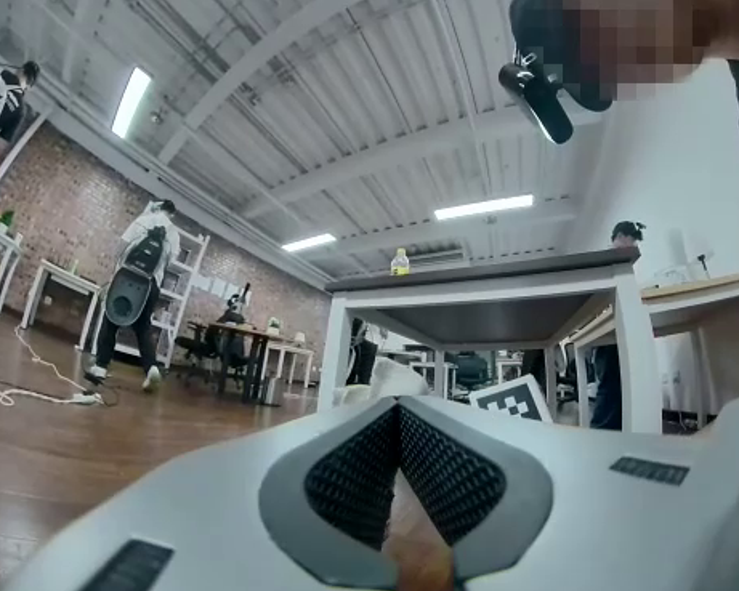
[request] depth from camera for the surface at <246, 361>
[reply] 3365 mm
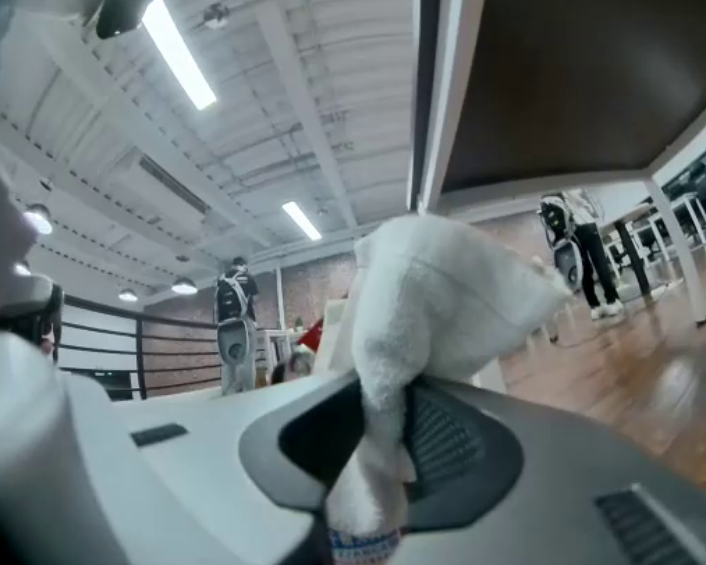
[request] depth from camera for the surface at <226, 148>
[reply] 2330 mm
